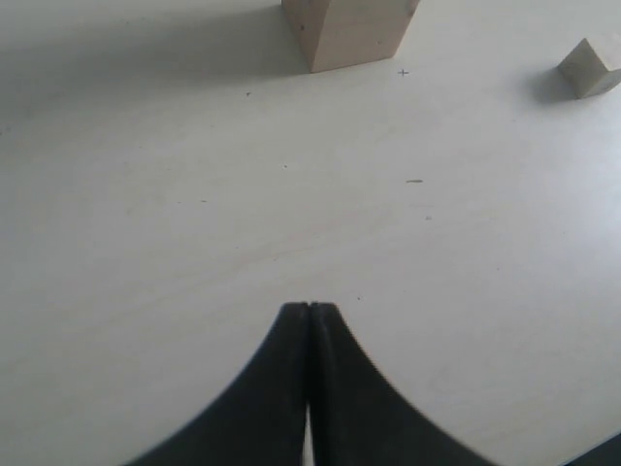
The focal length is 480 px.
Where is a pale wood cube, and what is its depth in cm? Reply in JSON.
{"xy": [592, 68], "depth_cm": 41.3}
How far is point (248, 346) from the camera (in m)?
0.31
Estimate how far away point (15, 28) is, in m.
0.38
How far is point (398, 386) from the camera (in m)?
0.31
